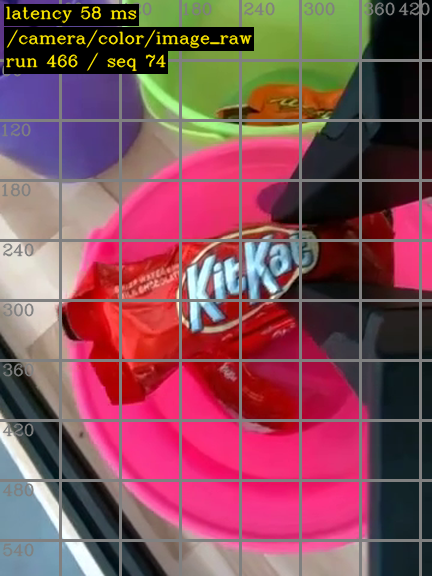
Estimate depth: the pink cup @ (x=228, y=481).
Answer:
0.160 m
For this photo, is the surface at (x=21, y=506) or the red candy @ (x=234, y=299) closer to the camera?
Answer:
the red candy @ (x=234, y=299)
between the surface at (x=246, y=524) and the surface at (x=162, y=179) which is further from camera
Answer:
the surface at (x=162, y=179)
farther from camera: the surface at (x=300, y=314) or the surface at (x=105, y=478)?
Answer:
the surface at (x=105, y=478)
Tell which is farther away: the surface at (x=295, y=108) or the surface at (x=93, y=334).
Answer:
the surface at (x=295, y=108)
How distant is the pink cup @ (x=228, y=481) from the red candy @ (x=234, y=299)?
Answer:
0.102 m
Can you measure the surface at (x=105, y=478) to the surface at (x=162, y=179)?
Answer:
0.196 m
